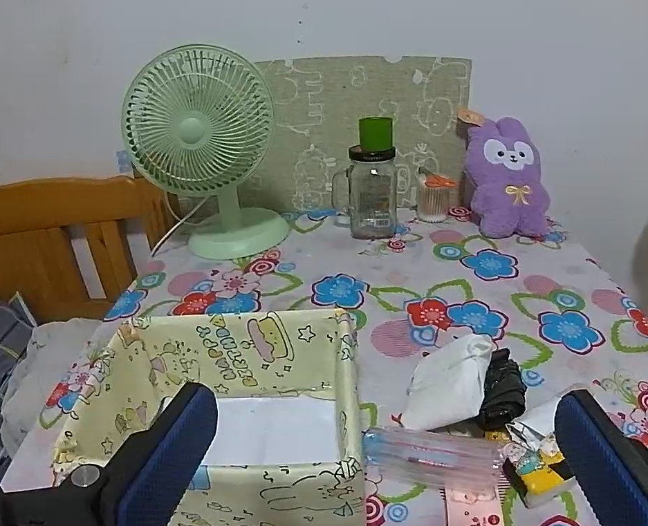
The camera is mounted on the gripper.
Question: Is the camera more than 10 in away from the yellow fabric bin at [275, 501]?
Answer: No.

Question: Is the point at [417, 513] in front of the point at [84, 219], as seen from the camera?
Answer: Yes.

Question: Along the viewing direction, how far away is the point at [496, 124]? Roughly is fine.
Answer: Along the camera's viewing axis, the point at [496, 124] is 27 in out.

Question: Compare the depth of the point at [71, 40] and the point at [540, 368]. Which is farther?
Answer: Between the point at [71, 40] and the point at [540, 368], the more distant from the lens is the point at [71, 40].

Question: Which is nearer to the camera, would you say: the point at [393, 506] or the point at [279, 357]?
Answer: Between the point at [393, 506] and the point at [279, 357], the one more in the foreground is the point at [393, 506].

Question: Roughly how far is the yellow fabric bin at [275, 501] from the point at [71, 40] in the actual scene? Roughly is fine.
Answer: A straight line from the yellow fabric bin at [275, 501] to the point at [71, 40] would be 35 in long.

